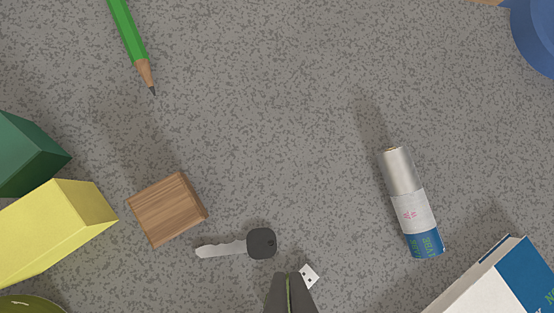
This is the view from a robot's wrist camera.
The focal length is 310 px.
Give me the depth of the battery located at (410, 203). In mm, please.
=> about 192 millimetres
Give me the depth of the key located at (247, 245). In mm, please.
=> about 191 millimetres
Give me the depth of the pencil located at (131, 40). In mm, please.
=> about 190 millimetres
